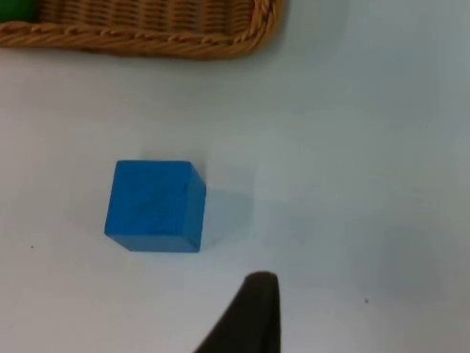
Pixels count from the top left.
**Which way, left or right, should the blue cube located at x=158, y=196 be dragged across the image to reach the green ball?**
left

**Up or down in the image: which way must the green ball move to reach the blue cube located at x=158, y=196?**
down

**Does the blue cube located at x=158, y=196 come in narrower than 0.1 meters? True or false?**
true

